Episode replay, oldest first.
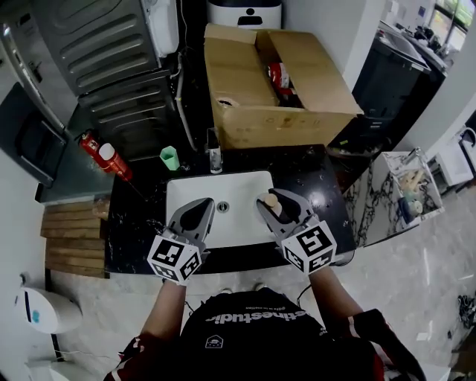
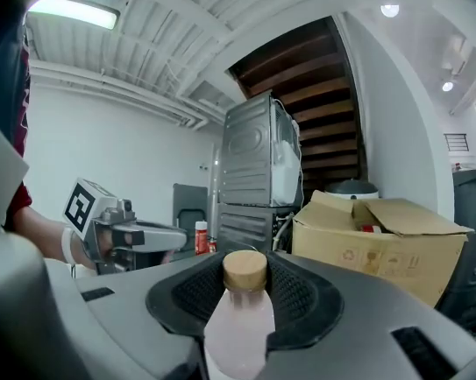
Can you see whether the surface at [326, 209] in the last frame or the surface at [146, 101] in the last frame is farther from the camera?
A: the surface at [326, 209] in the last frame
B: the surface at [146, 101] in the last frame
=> B: the surface at [146, 101] in the last frame
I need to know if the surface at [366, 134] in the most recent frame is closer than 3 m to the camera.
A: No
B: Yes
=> B: Yes
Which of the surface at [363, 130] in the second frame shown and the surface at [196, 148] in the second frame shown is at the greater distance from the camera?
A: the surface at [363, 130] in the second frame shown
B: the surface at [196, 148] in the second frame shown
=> B: the surface at [196, 148] in the second frame shown
